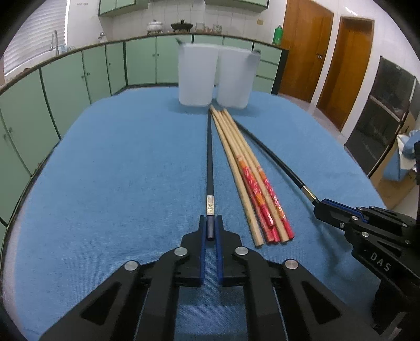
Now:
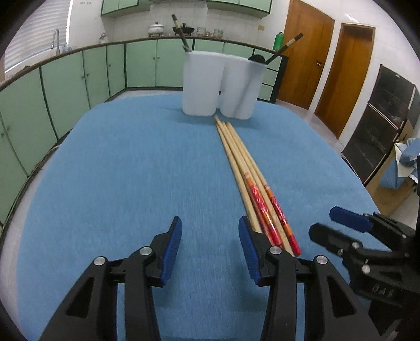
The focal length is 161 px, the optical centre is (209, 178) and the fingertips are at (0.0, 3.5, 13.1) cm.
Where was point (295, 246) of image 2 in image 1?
[289, 229]
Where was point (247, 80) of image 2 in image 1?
[241, 70]
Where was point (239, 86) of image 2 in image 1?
[233, 77]
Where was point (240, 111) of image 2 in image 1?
[236, 100]
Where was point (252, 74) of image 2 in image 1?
[246, 65]
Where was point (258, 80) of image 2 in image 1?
[252, 70]
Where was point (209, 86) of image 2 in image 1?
[204, 78]
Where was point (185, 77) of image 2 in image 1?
[180, 69]
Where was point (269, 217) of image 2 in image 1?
[262, 199]
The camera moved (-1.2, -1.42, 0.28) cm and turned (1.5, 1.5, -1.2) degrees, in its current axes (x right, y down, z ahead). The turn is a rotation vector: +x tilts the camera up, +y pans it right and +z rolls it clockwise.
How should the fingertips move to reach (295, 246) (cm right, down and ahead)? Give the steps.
Match in image 1: (289, 229)
Lens distortion: too large to triangulate
Estimated depth: about 12.5 cm
Right of the camera: about 8.1 cm
Down from the camera: about 6.4 cm
From the fingertips = (right, down, depth) - fingertips = (8.1, 6.4, 12.5) - (0.0, 3.5, 13.1) = (8.1, 2.9, -0.6) cm
Would closing now pinch that exact spot? no
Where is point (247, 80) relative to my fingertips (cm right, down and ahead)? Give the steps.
Match in image 1: (241, 70)
Lens distortion: too large to triangulate
Estimated depth: about 23.7 cm
Right of the camera: about 6.7 cm
Down from the camera: about -17.1 cm
From the fingertips = (right, down, depth) - fingertips = (6.7, -17.1, 23.7) - (0.0, 3.5, 13.1) = (6.7, -20.6, 10.6) cm
Would closing now pinch that exact spot? no
